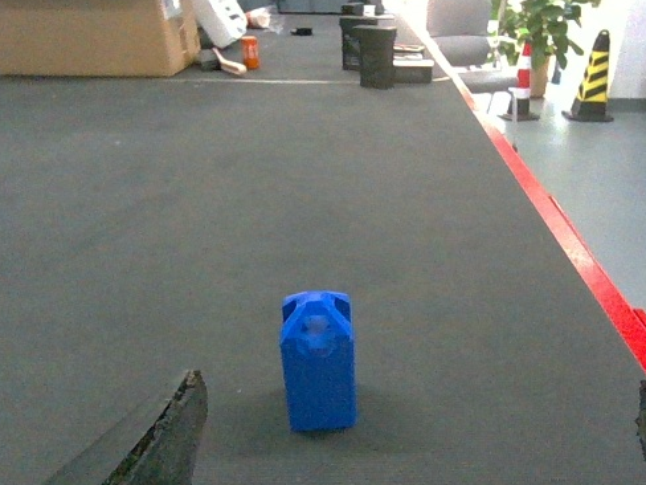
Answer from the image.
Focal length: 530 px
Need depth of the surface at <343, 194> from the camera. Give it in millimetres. Roughly 742 mm from the viewpoint.
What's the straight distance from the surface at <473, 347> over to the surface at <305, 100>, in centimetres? Roughly 88.6 cm in a straight line.
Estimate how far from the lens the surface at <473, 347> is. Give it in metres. The camera is 0.429 m from the surface at <473, 347>.
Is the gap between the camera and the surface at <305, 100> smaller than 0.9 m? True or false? False.
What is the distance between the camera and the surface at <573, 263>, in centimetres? The camera is 55.0 cm from the surface at <573, 263>.
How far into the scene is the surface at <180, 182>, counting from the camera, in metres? Depth: 0.797 m.
